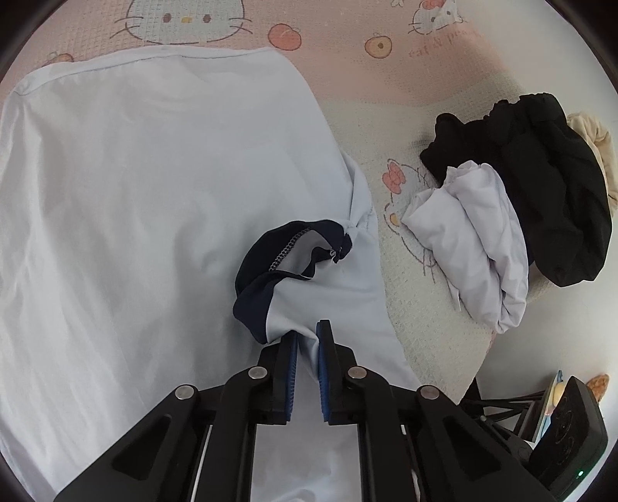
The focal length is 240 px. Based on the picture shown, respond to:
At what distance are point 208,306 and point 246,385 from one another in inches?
2.39

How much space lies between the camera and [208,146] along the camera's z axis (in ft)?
0.509

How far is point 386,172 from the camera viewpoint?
248 millimetres

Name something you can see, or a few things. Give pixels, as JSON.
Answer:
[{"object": "green light", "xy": [581, 474]}, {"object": "crumpled black garment", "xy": [549, 182]}]

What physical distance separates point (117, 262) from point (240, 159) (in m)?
0.113

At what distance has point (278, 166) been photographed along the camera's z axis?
6.73 inches

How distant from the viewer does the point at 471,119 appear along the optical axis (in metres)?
0.345

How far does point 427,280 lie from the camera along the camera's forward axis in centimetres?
21.5

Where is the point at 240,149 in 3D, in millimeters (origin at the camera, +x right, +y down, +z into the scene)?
(-51, -87, 165)

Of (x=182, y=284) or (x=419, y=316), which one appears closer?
(x=182, y=284)

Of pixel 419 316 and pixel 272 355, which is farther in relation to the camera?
pixel 419 316

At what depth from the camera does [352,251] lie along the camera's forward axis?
166 millimetres

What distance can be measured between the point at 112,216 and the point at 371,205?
19.2cm

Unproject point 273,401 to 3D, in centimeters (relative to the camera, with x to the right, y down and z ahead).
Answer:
(-1.1, 4.8, 7.1)

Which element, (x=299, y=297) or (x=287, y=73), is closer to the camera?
(x=299, y=297)

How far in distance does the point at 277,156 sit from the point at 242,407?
170 millimetres

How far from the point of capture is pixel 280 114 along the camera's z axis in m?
0.191

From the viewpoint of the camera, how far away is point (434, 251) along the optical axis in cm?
21.6
